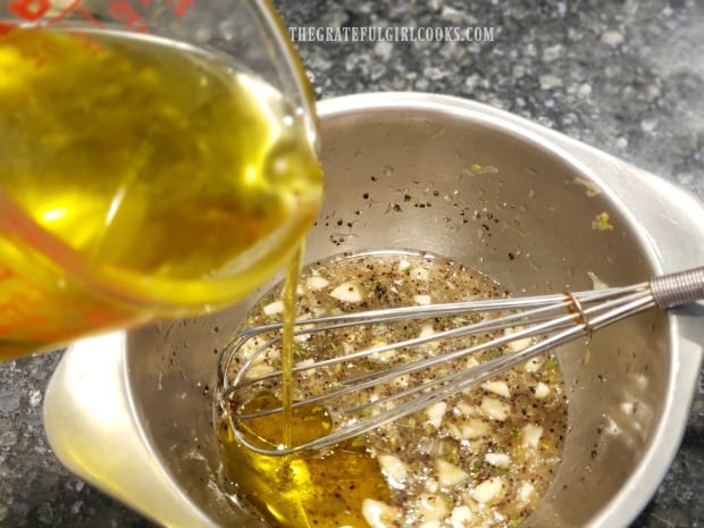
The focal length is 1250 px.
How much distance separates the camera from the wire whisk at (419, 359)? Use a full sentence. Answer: The wire whisk at (419, 359) appears at a camera distance of 0.395 meters.
